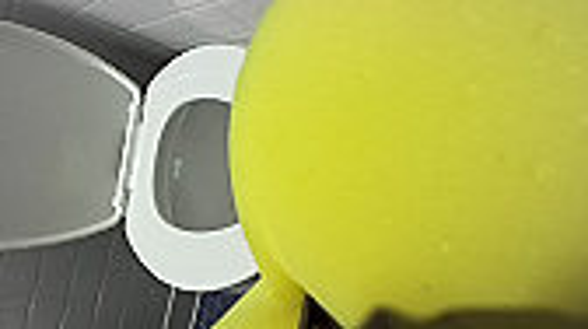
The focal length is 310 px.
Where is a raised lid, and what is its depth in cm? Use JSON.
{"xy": [61, 145], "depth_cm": 54.8}
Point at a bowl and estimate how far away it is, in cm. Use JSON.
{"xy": [197, 166], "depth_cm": 57.9}
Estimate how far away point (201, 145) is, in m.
0.578
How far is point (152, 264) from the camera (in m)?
0.499
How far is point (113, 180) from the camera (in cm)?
59.5
